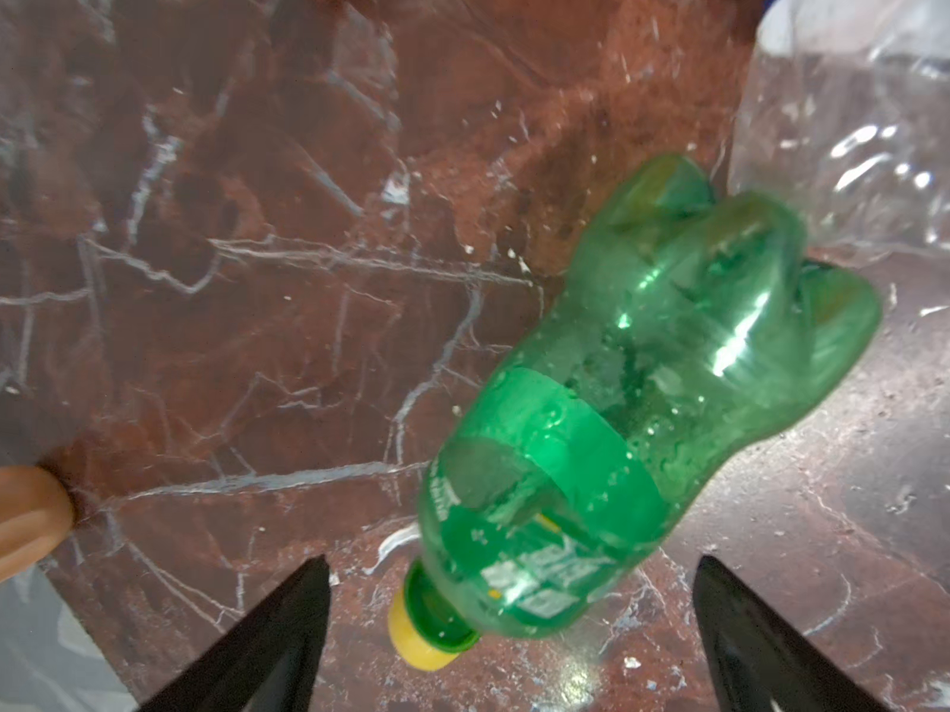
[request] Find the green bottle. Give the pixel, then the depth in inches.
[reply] [621, 401], 3.2 inches
